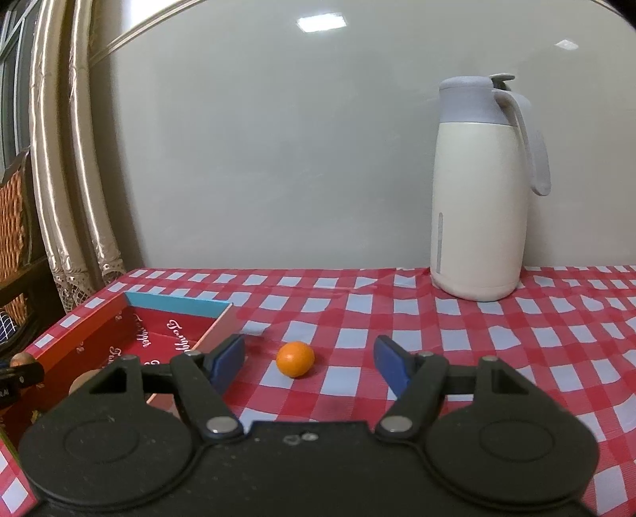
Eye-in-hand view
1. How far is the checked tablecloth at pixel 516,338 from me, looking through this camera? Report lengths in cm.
24.3 cm
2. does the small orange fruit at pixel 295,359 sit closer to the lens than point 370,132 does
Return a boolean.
True
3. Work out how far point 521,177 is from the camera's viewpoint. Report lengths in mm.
254 mm
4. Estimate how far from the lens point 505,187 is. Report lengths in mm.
258 mm
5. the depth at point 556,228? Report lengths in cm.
35.7 cm
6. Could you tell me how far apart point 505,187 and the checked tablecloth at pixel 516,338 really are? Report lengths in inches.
6.3 in
